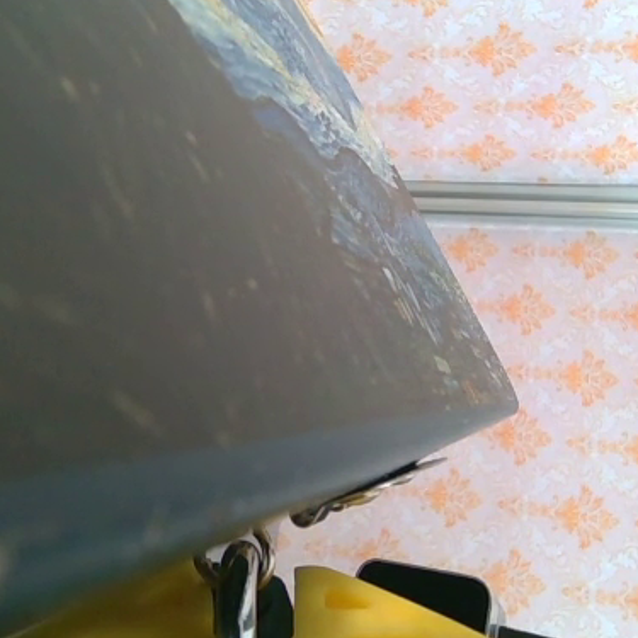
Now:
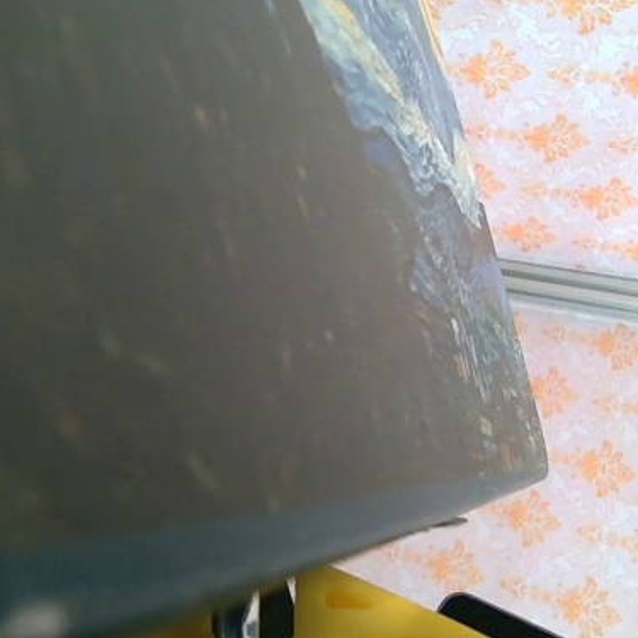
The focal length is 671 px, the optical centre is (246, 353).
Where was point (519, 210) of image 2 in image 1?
[474, 129]
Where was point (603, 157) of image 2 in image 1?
[551, 63]
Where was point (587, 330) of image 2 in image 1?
[557, 243]
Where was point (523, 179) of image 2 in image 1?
[474, 97]
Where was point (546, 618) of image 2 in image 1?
[547, 531]
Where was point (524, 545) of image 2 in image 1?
[518, 463]
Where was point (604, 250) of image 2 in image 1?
[565, 159]
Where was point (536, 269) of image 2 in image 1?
[499, 188]
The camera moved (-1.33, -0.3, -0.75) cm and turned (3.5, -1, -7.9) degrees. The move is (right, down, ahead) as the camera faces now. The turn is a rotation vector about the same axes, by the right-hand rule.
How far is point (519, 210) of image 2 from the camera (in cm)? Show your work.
Match in image 1: (474, 129)
Lens distortion: small
Without the rotation = (474, 129) rotated by (-3.5, 1, 7.9) degrees = (509, 206)
Disparity in x = 509 - 519 = -10 px
Pixels from centre = 509 - 246 = 263 px
Depth = (focal length * move right - pixels from centre * move ahead) / disparity = (671 * (-1.33) - 263 * (-0.75)) / (-10) = (-892.43 - (-197.25)) / (-10) = -695.18 / (-10) = 69.5 cm
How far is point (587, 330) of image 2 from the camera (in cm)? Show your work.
Match in image 1: (557, 243)
Lens distortion: small
Without the rotation = (557, 243) rotated by (-3.5, 1, 7.9) degrees = (579, 328)
Disparity in x = 579 - 587 = -8 px, too small to triangulate
Depth by eye: about 75.0 cm
